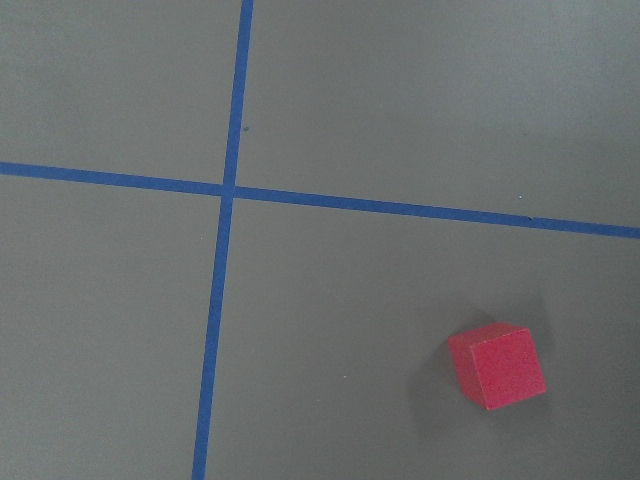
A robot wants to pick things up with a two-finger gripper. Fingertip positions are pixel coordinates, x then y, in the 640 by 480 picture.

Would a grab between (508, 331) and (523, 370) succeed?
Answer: No

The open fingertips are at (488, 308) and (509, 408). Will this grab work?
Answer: Yes

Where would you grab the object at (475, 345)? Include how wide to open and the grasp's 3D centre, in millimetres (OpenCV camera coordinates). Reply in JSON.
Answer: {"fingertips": [[487, 308], [487, 414]], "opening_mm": 84, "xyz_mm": [136, 97, 376]}

